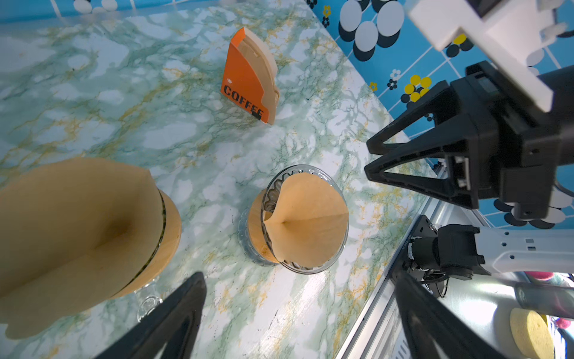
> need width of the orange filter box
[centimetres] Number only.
9.1
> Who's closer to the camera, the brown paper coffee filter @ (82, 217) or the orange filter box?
brown paper coffee filter
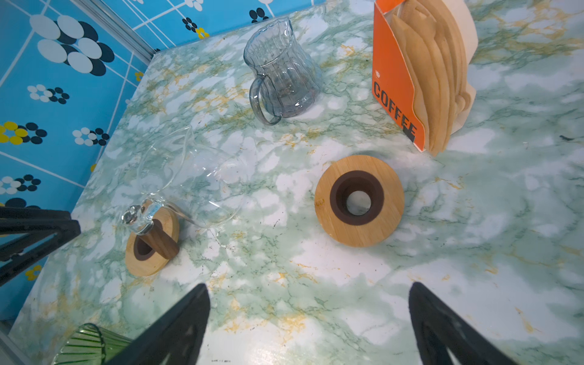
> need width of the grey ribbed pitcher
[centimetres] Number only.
9.7
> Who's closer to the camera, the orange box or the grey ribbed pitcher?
orange box
